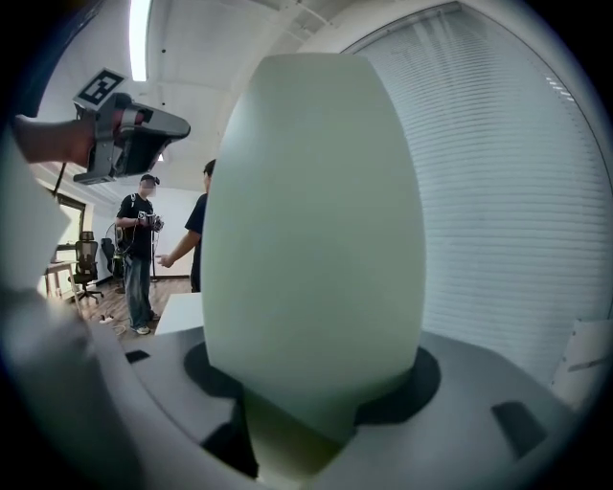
- camera depth of the spot at pixel x=438, y=210: 1 foot
- nearer the camera, the spot at pixel x=190, y=185 or the spot at pixel x=216, y=145: the spot at pixel x=216, y=145
- Euclidean the spot at pixel x=216, y=145–the spot at pixel x=186, y=217: 7 feet
- point-to-point distance the spot at pixel x=188, y=299–the spot at pixel x=434, y=197: 3 feet
- viewer distance to the spot at pixel x=186, y=217: 11 feet
- the spot at pixel x=219, y=142 ↔ the spot at pixel x=438, y=210 distance: 14 feet
- viewer distance to the spot at pixel x=434, y=197: 1 foot
